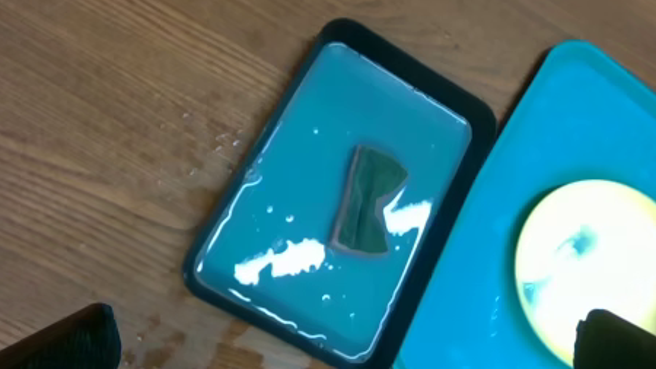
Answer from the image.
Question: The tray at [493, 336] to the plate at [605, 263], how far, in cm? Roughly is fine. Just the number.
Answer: 15

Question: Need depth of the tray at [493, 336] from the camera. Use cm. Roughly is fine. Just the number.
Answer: 44

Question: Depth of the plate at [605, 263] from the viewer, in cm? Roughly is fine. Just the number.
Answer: 48

